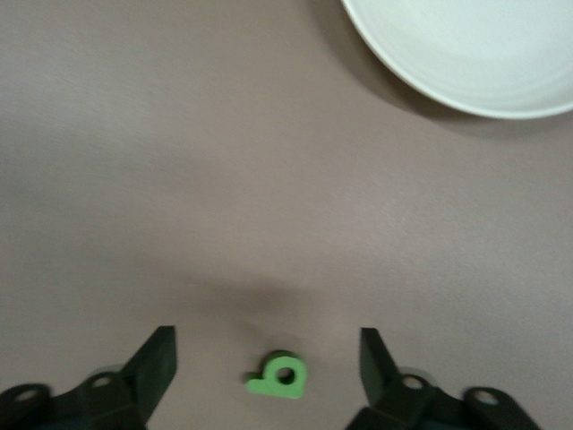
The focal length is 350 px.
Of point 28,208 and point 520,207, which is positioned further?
point 520,207

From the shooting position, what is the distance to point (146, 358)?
0.123 m

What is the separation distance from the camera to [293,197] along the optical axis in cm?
19.8

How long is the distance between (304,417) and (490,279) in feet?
0.461

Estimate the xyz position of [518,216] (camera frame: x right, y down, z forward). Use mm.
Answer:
(139, -2, 209)

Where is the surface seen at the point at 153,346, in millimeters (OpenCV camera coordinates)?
(-52, 48, 131)

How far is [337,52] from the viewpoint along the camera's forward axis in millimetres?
195

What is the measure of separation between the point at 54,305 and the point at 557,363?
0.305 metres

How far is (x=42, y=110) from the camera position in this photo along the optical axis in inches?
7.27

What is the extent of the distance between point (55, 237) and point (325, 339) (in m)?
0.163

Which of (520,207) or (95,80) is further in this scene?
(520,207)

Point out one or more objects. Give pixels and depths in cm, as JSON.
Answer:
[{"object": "green letter", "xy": [282, 376], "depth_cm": 20.2}]

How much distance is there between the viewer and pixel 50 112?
0.185 metres

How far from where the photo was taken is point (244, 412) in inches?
8.06

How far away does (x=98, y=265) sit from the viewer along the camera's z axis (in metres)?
0.192

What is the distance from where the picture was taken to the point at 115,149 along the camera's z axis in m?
0.189

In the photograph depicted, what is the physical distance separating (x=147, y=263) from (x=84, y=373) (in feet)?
0.237
